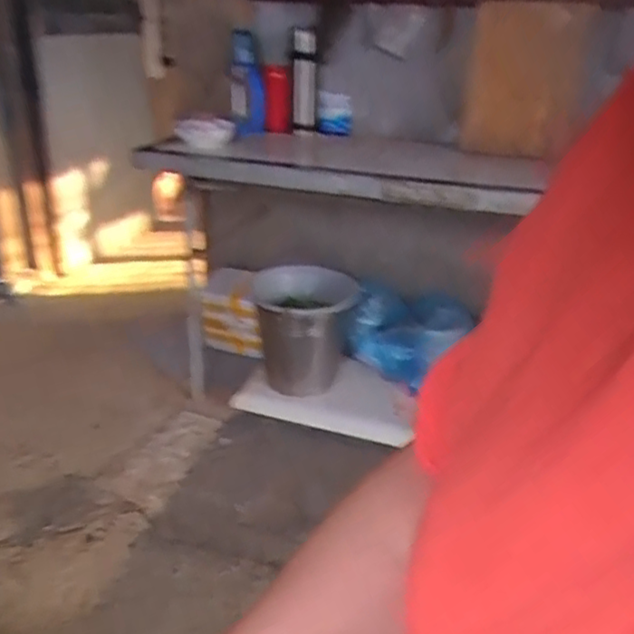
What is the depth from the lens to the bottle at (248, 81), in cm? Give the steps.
Edges: (248, 29), (248, 135)
Actual span across the view ≈ 26.7 cm
Span in pixels = 135 − 29 = 106 px
Focal length ≈ 640 px
Depth = focal length × actual span / span in pixels = 640 × 26.7 / 106 = 161.2 cm
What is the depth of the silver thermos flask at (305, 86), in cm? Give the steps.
Edges: (305, 28), (304, 132)
Actual span across the view ≈ 27.7 cm
Span in pixels = √((305 − 304)² + (132 − 28)²) = 104 px
Depth = focal length × actual span / span in pixels = 640 × 27.7 / 104 = 170.5 cm
